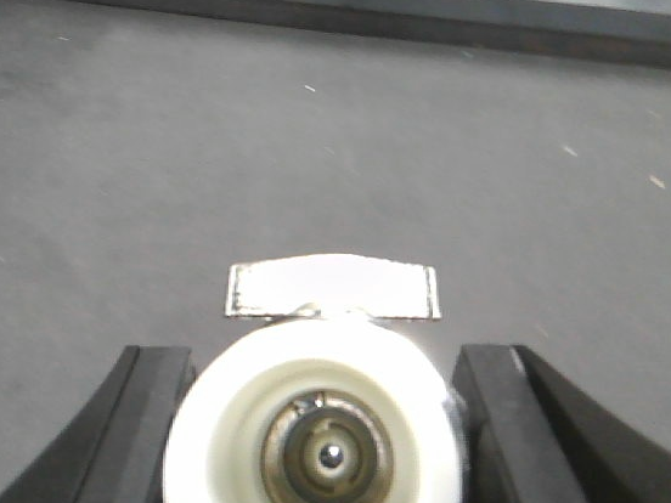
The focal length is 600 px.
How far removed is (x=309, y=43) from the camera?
2.548ft

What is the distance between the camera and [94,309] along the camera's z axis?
0.528 meters

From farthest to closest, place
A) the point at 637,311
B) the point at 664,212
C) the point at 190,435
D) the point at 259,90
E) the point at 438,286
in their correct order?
the point at 259,90 > the point at 664,212 > the point at 637,311 > the point at 438,286 > the point at 190,435

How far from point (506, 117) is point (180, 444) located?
709 millimetres

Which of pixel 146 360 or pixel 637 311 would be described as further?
pixel 637 311

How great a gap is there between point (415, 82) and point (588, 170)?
233mm

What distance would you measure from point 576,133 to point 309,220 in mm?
351

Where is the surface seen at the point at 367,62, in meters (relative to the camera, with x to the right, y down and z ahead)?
(0.042, -0.245, 0.770)

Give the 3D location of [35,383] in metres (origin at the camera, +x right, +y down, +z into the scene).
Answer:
(-0.239, 0.105, 0.483)

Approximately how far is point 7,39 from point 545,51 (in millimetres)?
696

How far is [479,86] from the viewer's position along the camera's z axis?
759mm

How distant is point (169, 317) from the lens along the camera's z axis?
0.529 metres

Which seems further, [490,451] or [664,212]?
[664,212]

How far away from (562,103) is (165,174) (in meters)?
0.490

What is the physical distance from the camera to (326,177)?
64.9 centimetres

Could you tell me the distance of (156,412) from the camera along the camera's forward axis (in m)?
0.092

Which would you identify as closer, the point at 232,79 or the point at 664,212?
the point at 664,212

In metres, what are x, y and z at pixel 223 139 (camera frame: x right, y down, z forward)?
(-0.127, -0.127, 0.670)

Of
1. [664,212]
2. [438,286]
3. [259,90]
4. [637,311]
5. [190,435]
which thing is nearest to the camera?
[190,435]

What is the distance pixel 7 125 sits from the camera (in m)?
0.652

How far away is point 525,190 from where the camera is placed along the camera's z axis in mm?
661

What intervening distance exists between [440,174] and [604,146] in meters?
0.209

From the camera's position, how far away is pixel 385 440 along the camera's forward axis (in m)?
0.095
